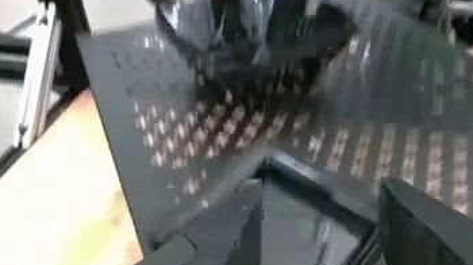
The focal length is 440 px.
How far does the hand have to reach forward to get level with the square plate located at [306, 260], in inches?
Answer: About 1.5 inches.
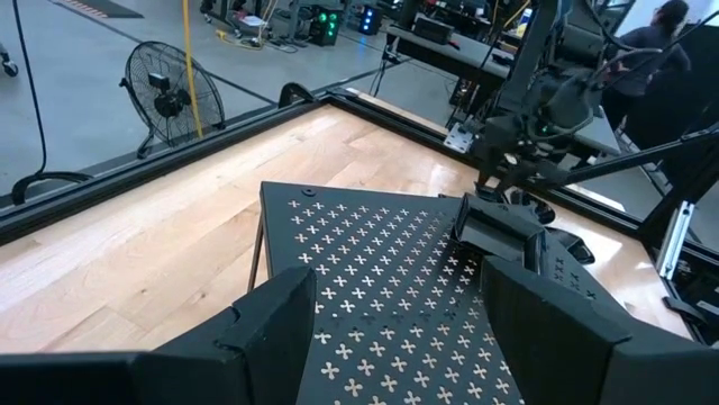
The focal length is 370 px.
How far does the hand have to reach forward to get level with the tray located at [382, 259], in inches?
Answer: About 3.8 inches.
